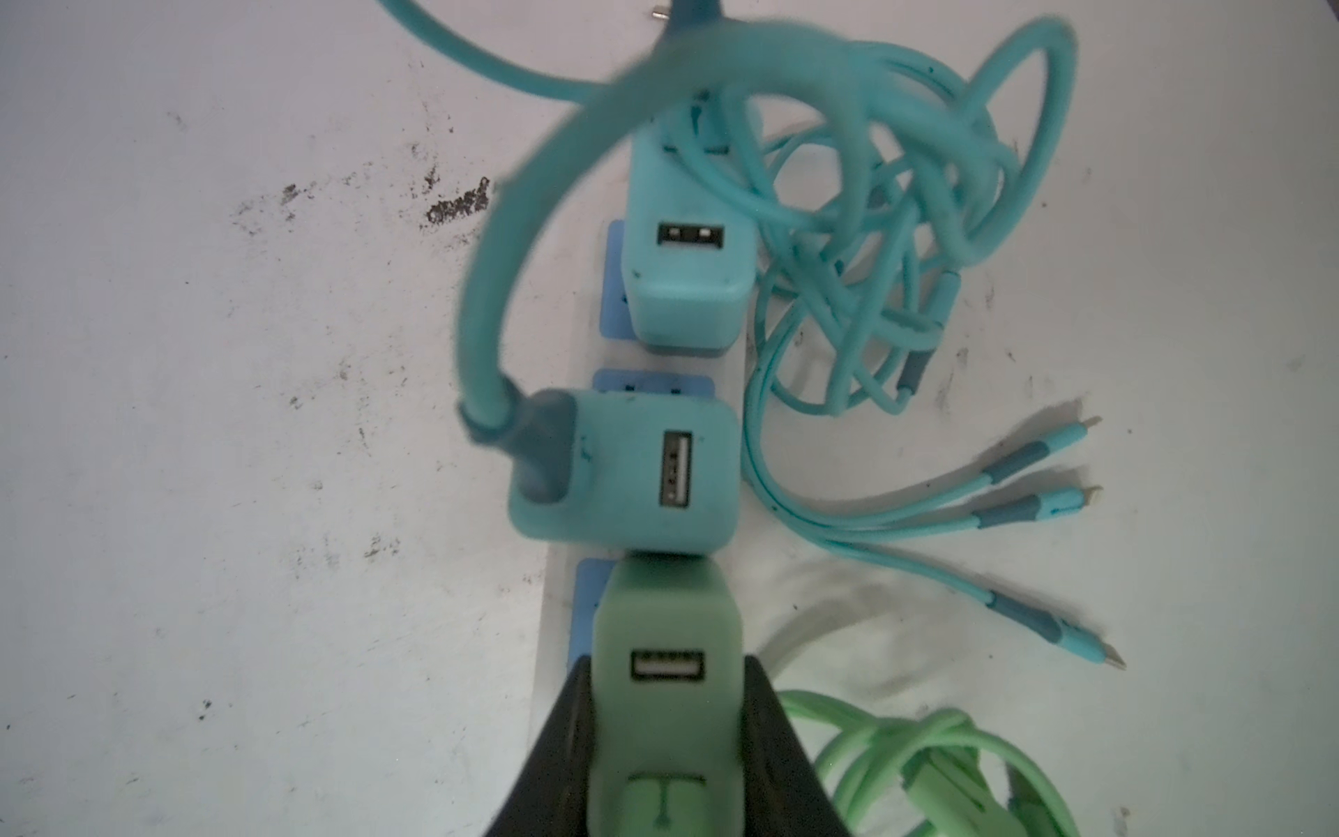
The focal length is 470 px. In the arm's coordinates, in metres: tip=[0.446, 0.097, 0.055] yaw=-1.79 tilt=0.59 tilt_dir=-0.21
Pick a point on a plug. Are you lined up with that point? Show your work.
Plug: at (690, 239)
Where the gripper would land: (662, 679)
Gap right in the image ~ 0.006 m
Gap up in the image ~ 0.079 m
Image right, in the arm's axes = (cos(yaw), sin(yaw)) = (cos(-1.79), sin(-1.79)) = (-0.217, -0.976)
Image up, in the arm's axes = (-sin(yaw), cos(yaw)) = (0.976, -0.217)
Move = gap right * image right + gap up * image up = 0.006 * (-0.217, -0.976) + 0.079 * (0.976, -0.217) = (0.076, -0.023) m
Target = tip + move = (0.446, 0.097) + (0.076, -0.023) = (0.522, 0.074) m
Distance to move = sqrt(0.076**2 + (-0.023)**2) = 0.079 m
Lined up (within 0.02 m)? 0.079 >= 0.02, so no
